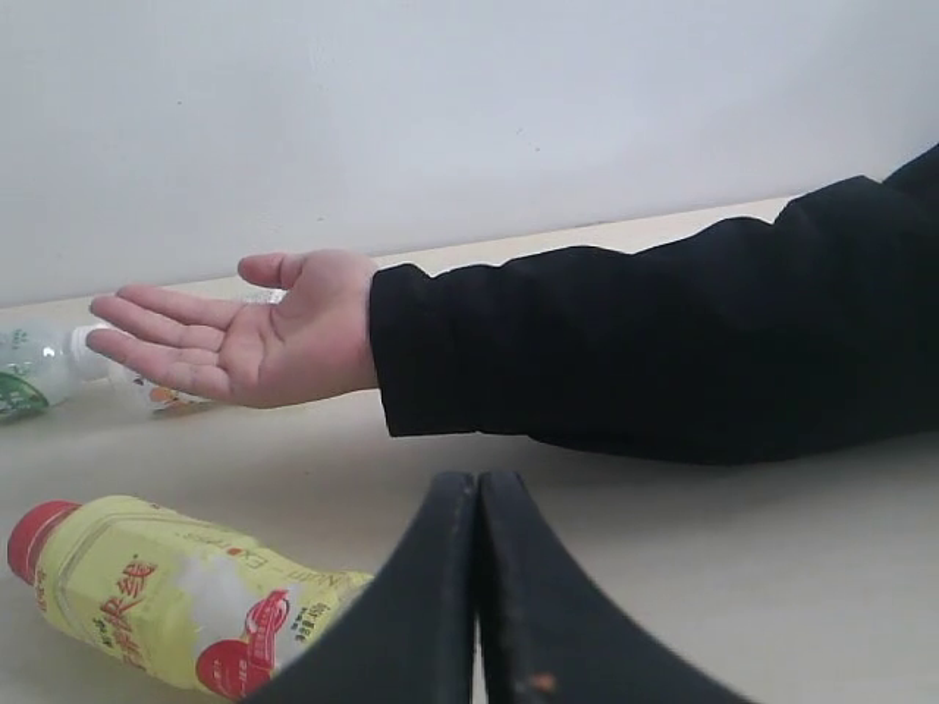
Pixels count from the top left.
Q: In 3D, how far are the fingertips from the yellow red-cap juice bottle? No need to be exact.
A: About 22 cm
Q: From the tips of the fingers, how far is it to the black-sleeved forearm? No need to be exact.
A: About 21 cm
